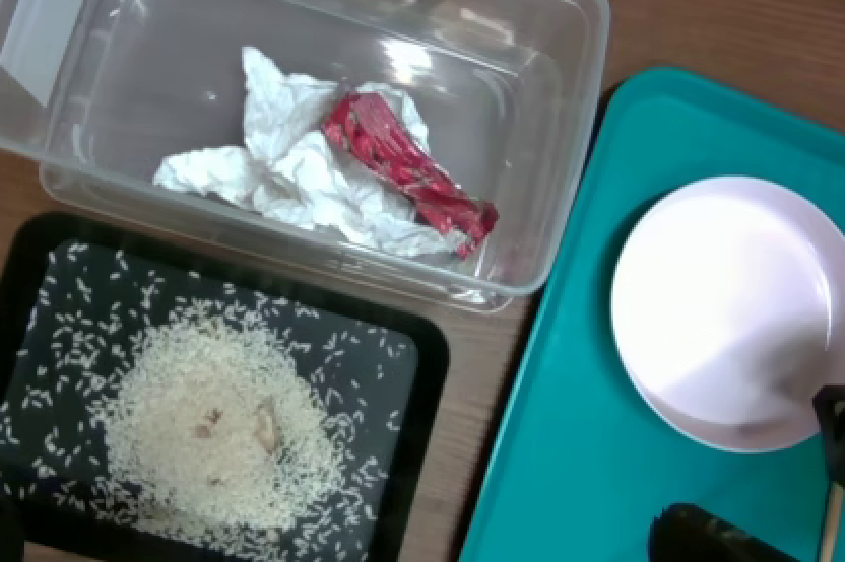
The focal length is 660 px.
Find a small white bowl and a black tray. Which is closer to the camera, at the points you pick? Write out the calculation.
Small white bowl: pixel (740, 293), depth ≈ 46.3 cm
Black tray: pixel (63, 528), depth ≈ 40.7 cm
Comparison: 40.7 < 46.3
Closer: black tray
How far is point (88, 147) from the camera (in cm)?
43.0
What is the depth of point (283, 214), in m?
0.38
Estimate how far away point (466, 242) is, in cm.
41.7
